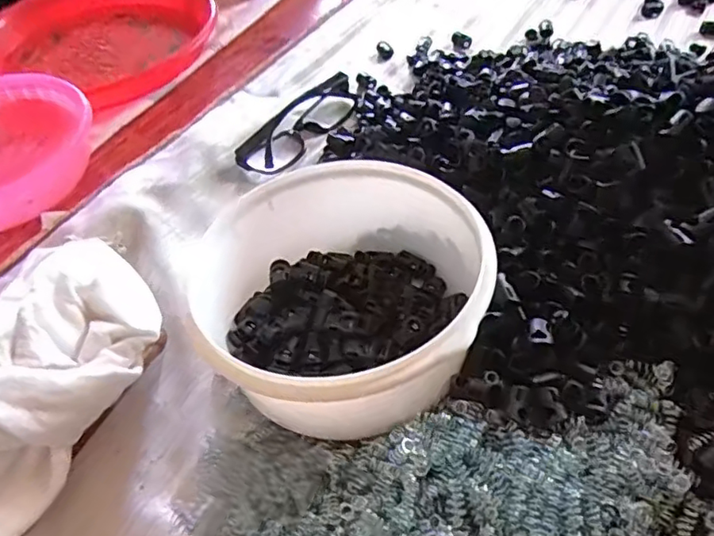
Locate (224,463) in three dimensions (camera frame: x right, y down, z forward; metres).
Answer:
(-0.073, 0.107, 0.324)

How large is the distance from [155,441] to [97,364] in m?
0.057

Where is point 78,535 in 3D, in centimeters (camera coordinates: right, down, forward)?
(-14.7, 14.1, 31.3)

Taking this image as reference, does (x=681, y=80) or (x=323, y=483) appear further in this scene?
(x=681, y=80)

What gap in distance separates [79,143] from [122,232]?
10.6 centimetres

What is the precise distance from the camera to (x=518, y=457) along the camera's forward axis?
282mm

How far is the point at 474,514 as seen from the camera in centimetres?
27.2

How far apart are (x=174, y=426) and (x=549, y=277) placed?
0.759 feet

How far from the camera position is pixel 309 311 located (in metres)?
0.358

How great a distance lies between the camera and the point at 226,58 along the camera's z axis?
0.630 meters

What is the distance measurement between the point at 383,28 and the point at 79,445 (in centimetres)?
49.7

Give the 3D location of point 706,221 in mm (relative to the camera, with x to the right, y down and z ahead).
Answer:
(182, -24, 308)

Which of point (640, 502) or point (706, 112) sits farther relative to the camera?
point (706, 112)

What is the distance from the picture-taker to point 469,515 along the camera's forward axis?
0.273 metres

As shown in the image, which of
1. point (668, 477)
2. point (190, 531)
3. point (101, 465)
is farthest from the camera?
point (101, 465)

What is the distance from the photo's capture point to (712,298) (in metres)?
0.298

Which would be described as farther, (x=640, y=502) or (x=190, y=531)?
(x=190, y=531)

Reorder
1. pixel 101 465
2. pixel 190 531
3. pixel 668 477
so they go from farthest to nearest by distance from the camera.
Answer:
pixel 101 465 > pixel 190 531 > pixel 668 477

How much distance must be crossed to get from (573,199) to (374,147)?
0.171 meters

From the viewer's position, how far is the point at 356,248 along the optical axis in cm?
40.8

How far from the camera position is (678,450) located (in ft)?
0.937

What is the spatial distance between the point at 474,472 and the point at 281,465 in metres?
0.101

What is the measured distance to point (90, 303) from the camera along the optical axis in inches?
13.81
